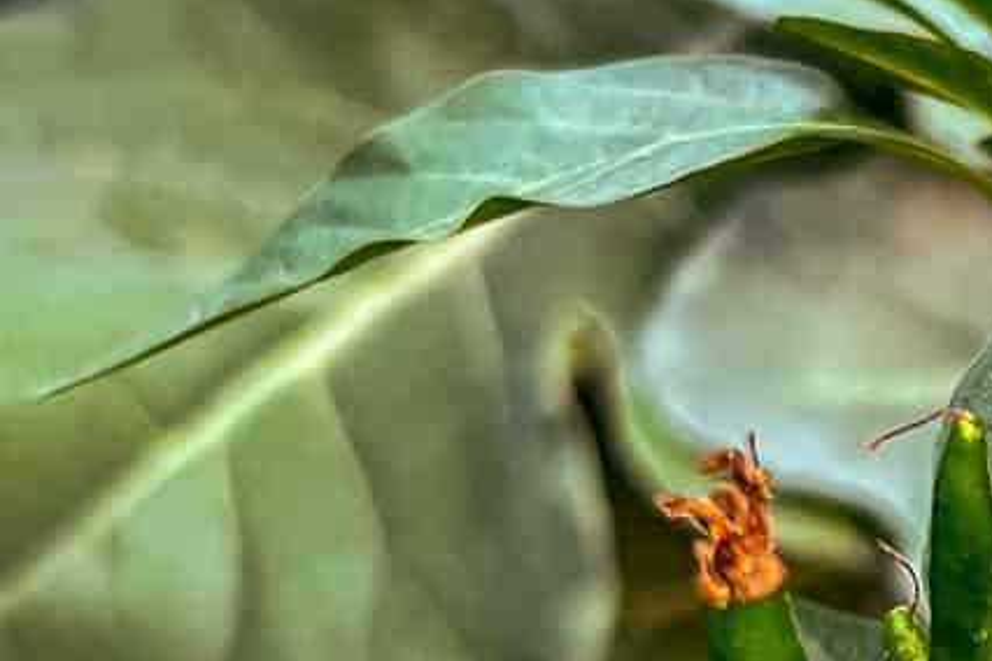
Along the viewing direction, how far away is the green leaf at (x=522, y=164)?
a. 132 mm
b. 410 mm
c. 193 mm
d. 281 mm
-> d
